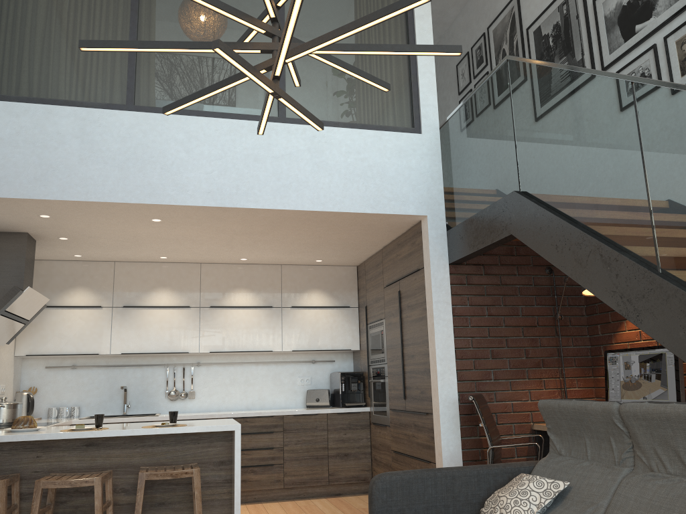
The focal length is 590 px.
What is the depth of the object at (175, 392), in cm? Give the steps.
Opposite edges: (183, 366), (183, 399)
Physical size ~ 35.2 cm
Apparent size = 399 - 366 = 33 px
Depth = focal length * physical size / apparent size = 590 * 35.2 / 33 = 629.3 cm
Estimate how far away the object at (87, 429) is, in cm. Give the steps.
Opposite edges: (60, 430), (108, 428)
Physical size ~ 32.9 cm
Apparent size = sqrt((108 - 60)**2 + (430 - 428)**2) = 48 px
Depth = focal length * physical size / apparent size = 590 * 32.9 / 48 = 404.4 cm
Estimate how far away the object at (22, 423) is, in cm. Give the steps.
Opposite edges: (11, 426), (37, 424)
Physical size ~ 18.2 cm
Apparent size = sqrt((37 - 11)**2 + (426 - 424)**2) = 26 px
Depth = focal length * physical size / apparent size = 590 * 18.2 / 26 = 413.0 cm
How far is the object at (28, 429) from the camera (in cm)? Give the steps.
Opposite edges: (4, 430), (46, 428)
Physical size ~ 29.1 cm
Apparent size = sqrt((46 - 4)**2 + (430 - 428)**2) = 42 px
Depth = focal length * physical size / apparent size = 590 * 29.1 / 42 = 408.8 cm
